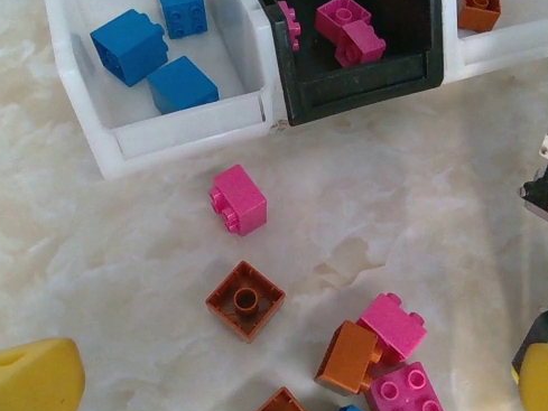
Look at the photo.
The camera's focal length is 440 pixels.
**Question:** Is the boxy plastic containers @ (114, 145) set back farther from the camera than the spot at pixel (384, 384)? Yes or no?
**Answer:** Yes

**Question:** In this picture, how far from the camera is the spot at pixel (280, 208)? I need it in cm. Leave out the unit.
**Answer:** 29.5

**Question:** What distance is the spot at pixel (3, 180) from the camera at? I need it in cm. Leave out the unit.
**Answer:** 29.9

**Question:** camera to the spot at pixel (356, 22) distance pls
I need it in cm. Leave out the unit.
**Answer:** 33.0

**Question:** which of the spot at pixel (289, 300) and the spot at pixel (484, 111) does the camera see from farther away
**Answer:** spot at pixel (484, 111)

**Question:** Depth reading at the spot at pixel (102, 77)? I need it in cm. Leave out the unit.
**Answer:** 33.7

**Question:** The boxy plastic containers @ (114, 145) to the spot at pixel (289, 300), how far? I need it in cm. Leave out the unit.
**Answer:** 13.9

